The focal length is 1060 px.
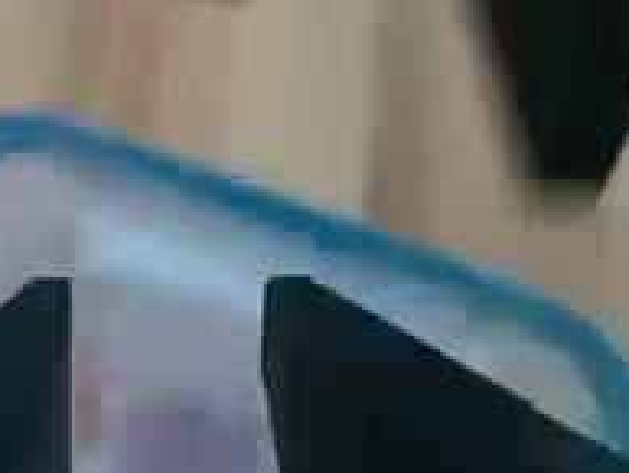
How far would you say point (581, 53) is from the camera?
0.606ft

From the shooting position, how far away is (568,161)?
18.6 cm

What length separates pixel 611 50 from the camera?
0.608ft

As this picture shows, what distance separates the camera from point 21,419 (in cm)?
7.1

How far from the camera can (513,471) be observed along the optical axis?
0.071m

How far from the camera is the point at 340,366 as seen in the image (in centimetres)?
8.8

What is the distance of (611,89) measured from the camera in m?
0.186

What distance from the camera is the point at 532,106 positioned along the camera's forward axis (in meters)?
0.186
